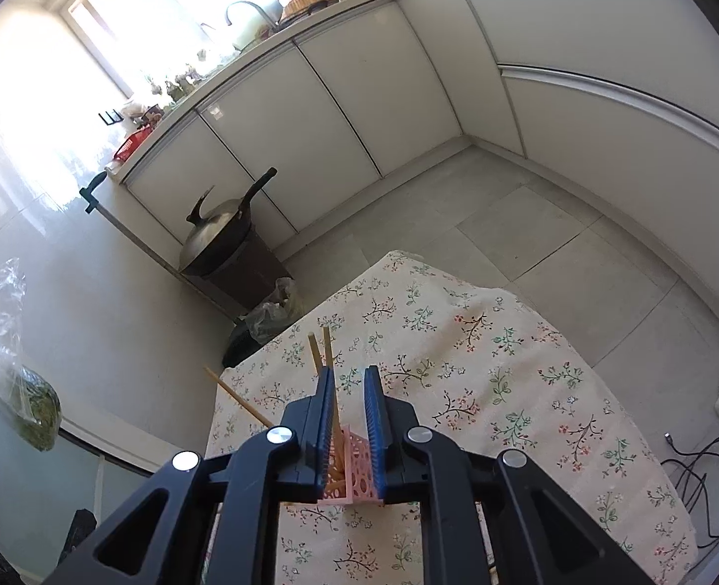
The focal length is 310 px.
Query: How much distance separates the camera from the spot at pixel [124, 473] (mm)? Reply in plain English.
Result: Somewhere near 335 mm.
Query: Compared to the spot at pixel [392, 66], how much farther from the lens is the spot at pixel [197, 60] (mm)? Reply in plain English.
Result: It's 182 mm deeper.
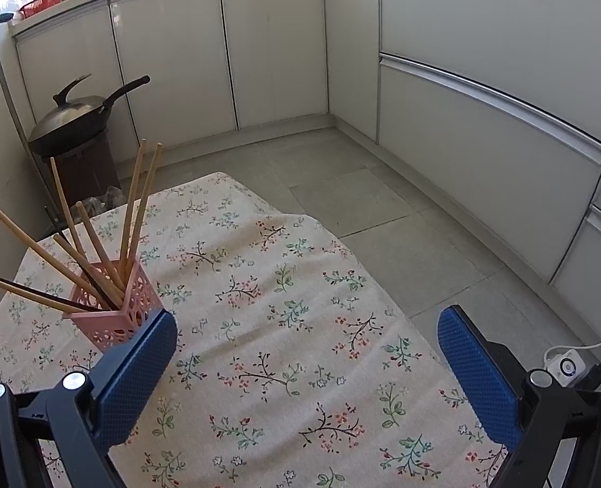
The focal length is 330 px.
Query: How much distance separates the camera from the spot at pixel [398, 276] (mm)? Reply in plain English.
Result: Somewhere near 731 mm.
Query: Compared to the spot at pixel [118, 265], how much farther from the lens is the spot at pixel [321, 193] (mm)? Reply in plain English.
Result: It's 722 mm deeper.
